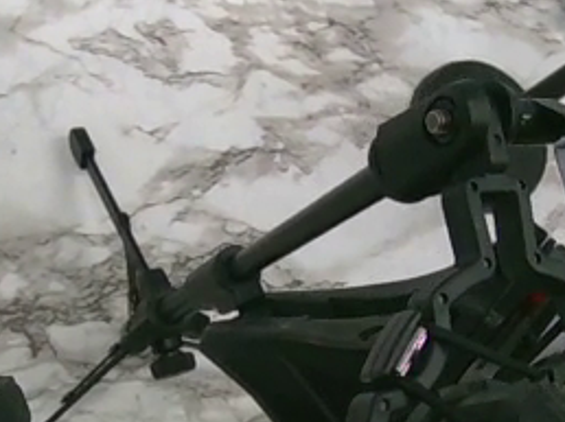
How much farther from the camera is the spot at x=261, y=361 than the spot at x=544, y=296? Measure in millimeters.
49
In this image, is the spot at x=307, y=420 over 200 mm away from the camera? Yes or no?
Yes.
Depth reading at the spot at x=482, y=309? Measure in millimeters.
244
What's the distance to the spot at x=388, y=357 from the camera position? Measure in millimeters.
243
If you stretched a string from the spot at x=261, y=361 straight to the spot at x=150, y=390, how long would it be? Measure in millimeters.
170
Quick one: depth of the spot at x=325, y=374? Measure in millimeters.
284
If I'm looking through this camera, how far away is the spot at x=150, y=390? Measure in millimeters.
453
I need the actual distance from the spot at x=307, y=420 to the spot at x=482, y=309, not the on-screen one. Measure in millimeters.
83
